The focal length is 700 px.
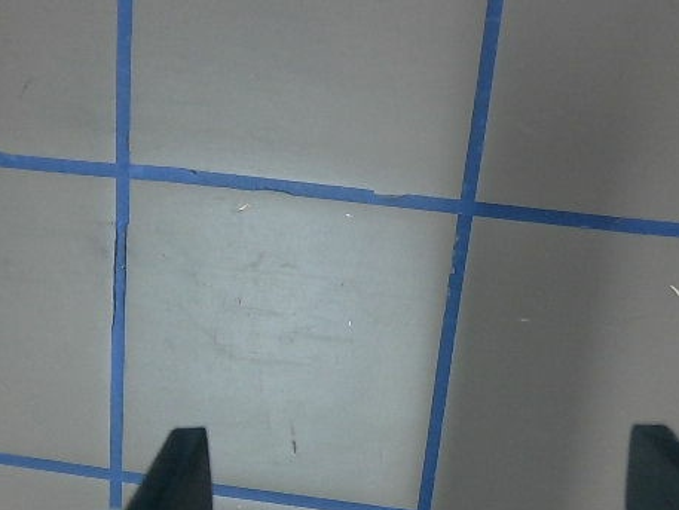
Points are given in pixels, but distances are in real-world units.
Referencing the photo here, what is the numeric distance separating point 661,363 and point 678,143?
0.152 meters

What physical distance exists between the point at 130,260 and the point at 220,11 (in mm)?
185

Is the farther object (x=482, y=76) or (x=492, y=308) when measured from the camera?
(x=492, y=308)

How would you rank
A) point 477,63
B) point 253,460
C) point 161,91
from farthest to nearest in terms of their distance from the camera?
point 253,460 → point 161,91 → point 477,63

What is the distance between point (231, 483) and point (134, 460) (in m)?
0.077

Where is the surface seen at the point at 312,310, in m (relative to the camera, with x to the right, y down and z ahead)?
(-0.019, 0.039, 0.498)

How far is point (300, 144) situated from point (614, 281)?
0.765 feet

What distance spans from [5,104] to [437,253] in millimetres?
317

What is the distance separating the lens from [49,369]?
53.3 cm

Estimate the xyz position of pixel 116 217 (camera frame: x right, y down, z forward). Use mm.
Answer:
(-158, -26, 501)

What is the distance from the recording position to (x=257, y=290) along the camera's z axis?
1.640 feet

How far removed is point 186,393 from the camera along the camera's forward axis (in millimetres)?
523

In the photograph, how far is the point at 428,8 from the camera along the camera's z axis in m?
0.446

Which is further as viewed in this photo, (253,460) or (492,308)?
(253,460)

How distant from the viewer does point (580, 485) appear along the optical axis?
502mm

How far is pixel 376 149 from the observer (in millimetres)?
469

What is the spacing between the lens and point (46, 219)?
508 millimetres

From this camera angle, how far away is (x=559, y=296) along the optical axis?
1.557ft

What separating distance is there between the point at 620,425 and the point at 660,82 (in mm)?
238

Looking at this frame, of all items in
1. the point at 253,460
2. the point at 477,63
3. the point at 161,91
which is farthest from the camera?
the point at 253,460

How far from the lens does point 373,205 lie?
18.78 inches

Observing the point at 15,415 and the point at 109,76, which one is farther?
the point at 15,415

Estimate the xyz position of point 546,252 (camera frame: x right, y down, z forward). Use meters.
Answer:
(0.141, -0.002, 0.469)
